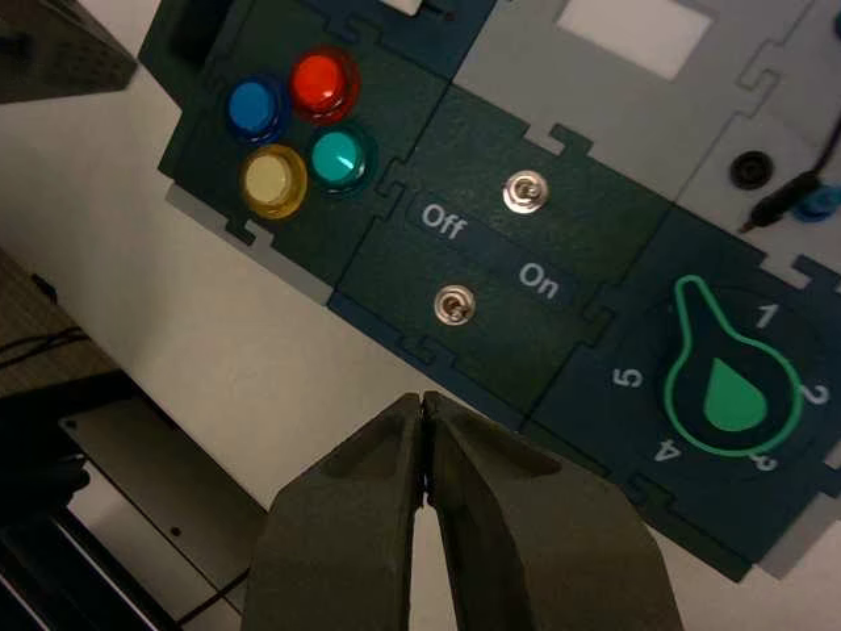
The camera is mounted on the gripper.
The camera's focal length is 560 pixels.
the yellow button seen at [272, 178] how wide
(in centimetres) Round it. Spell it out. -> three centimetres
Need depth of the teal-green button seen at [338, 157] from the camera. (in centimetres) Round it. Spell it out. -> twenty-three centimetres
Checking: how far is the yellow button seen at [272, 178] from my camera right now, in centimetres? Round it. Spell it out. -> twenty-four centimetres
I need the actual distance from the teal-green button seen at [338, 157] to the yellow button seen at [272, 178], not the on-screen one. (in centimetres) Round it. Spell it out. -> three centimetres
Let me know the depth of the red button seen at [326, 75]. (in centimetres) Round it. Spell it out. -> twenty-three centimetres
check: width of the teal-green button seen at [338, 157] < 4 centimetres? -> yes
